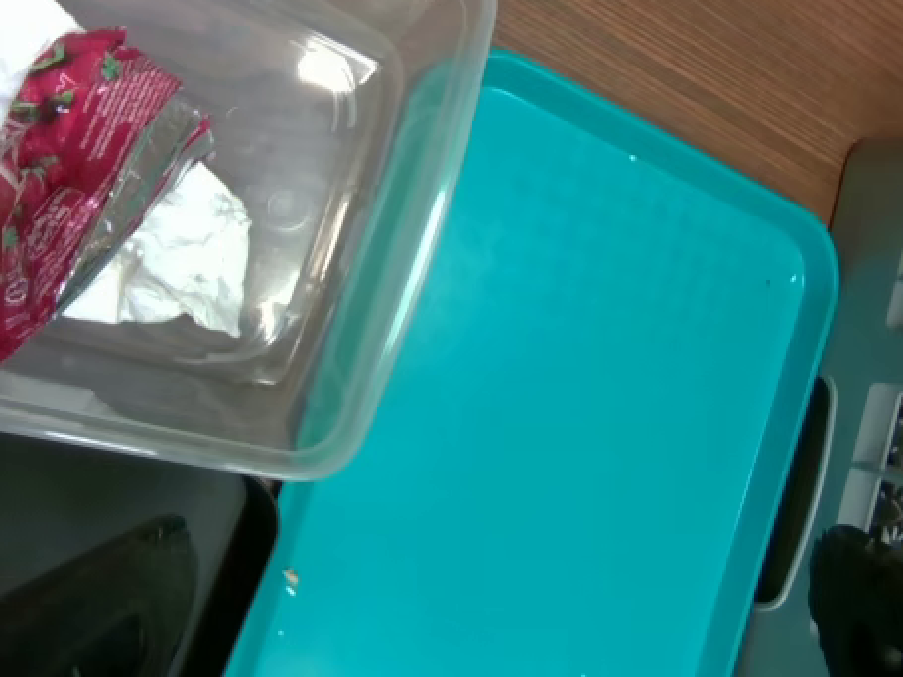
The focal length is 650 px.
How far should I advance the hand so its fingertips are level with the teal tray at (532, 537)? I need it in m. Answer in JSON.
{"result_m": 0.198}
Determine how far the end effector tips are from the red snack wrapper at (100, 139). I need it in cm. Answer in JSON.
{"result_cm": 20.0}
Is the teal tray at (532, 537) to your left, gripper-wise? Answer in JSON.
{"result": false}
